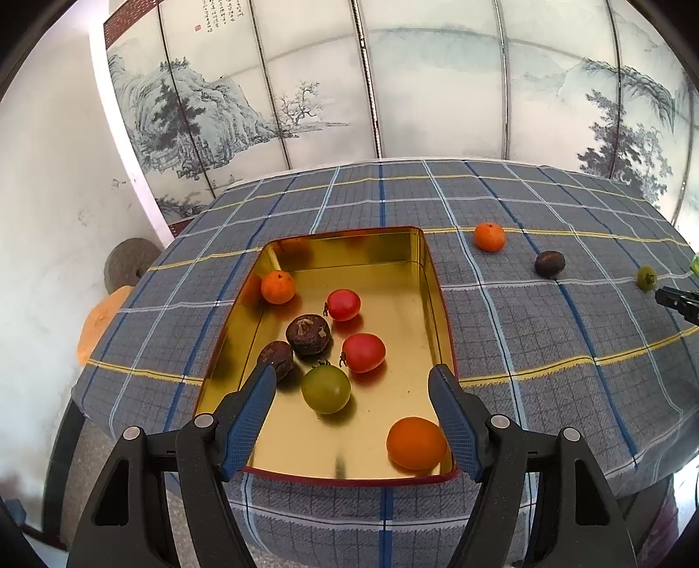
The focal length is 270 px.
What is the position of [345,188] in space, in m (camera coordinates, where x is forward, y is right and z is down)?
(0.490, -0.008, -0.207)

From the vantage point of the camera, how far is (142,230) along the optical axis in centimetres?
131.7

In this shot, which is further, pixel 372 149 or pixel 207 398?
pixel 372 149

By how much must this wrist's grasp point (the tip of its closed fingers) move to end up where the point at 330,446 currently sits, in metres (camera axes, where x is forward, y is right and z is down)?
(0.042, -0.014, 0.074)

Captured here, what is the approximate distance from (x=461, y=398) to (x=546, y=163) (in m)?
1.104

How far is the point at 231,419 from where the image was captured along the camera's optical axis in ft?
0.237

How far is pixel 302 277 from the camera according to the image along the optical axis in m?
0.309

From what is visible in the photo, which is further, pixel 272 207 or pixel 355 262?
pixel 272 207

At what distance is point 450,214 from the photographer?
369mm

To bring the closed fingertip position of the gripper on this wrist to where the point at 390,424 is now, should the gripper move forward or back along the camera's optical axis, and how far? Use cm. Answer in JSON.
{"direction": "forward", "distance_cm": 4.8}

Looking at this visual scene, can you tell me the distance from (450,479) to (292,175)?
0.674 meters

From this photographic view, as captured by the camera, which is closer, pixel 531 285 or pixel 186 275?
pixel 531 285

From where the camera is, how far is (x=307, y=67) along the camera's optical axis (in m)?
0.742

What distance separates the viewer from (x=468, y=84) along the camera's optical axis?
637mm

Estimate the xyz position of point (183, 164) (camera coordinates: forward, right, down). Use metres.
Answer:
(1.144, -0.918, -0.723)

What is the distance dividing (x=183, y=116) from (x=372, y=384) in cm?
149.8

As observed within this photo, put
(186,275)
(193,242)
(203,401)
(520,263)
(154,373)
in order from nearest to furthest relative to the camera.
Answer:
(203,401) < (154,373) < (520,263) < (186,275) < (193,242)

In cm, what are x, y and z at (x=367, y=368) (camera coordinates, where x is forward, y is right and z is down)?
(19.8, 1.3, 5.5)

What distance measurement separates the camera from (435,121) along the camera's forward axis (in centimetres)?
76.6

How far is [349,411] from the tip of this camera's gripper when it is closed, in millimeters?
80

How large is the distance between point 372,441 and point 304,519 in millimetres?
77

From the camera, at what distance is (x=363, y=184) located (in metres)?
0.494

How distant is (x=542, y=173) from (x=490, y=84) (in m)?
0.451

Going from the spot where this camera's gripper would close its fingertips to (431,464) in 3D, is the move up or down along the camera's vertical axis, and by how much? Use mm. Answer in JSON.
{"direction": "down", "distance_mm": 68}

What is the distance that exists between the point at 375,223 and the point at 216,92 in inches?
46.49

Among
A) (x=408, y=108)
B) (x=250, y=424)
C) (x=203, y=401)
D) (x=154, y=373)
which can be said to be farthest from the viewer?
(x=408, y=108)

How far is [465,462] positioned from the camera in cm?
6.7
